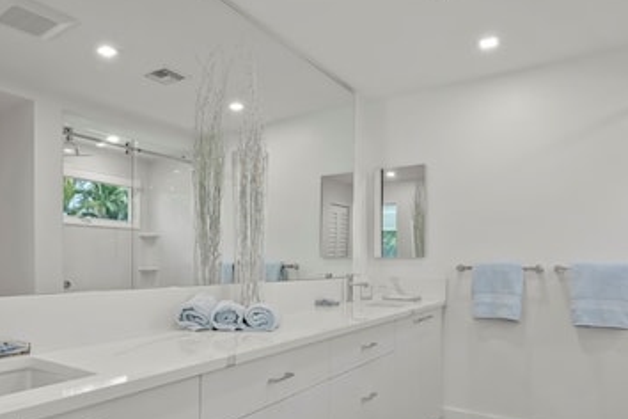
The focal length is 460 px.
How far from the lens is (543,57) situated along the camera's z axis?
3.02 metres

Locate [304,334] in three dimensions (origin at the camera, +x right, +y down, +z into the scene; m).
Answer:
(-0.04, 0.45, 1.62)

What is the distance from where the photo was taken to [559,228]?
117 inches

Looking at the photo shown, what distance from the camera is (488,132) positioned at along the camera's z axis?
10.6ft

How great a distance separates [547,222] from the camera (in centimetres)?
301

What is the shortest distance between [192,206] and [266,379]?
90 centimetres

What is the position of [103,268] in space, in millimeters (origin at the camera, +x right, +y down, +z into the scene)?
(-766, 219, 1596)

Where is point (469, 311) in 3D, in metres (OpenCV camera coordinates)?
(1.01, 0.69, 3.15)

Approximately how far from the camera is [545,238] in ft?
9.84

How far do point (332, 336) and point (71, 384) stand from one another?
1.03m

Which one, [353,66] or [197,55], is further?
[353,66]

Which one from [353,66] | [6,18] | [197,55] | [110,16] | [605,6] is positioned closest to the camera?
[6,18]

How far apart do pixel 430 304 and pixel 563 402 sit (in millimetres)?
965

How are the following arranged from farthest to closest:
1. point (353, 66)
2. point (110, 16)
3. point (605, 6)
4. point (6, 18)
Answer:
point (353, 66) > point (605, 6) > point (110, 16) > point (6, 18)

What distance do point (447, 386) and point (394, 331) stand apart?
1.07 meters

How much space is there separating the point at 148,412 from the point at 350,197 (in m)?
2.33

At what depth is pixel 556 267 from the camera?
2925 millimetres

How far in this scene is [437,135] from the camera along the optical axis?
3.39 m

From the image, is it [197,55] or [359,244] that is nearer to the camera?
[197,55]

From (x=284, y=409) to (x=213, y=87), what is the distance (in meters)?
1.44

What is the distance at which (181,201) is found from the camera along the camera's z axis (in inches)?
77.5

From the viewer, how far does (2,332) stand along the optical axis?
4.06ft

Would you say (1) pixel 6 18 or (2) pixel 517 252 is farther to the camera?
(2) pixel 517 252
